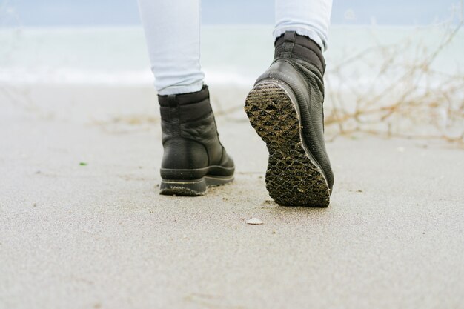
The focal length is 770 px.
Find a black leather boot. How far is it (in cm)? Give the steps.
Location: (293, 123)
Edges: (287, 31), (299, 204)
Size in pixels = sqrt((299 - 287)^2 + (204 - 31)^2) = 173 px
Physical size ≈ 25.9 cm
Depth = focal length * physical size / size in pixels = 770 * 25.9 / 173 = 115.3 cm
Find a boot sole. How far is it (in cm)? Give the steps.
Location: (286, 147)
Edges: (262, 81), (307, 204)
Size in pixels = sqrt((307 - 262)^2 + (204 - 81)^2) = 131 px
Physical size ≈ 19.2 cm
Depth = focal length * physical size / size in pixels = 770 * 19.2 / 131 = 112.9 cm
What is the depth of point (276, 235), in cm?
108.7
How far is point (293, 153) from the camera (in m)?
1.12
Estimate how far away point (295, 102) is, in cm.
110.6
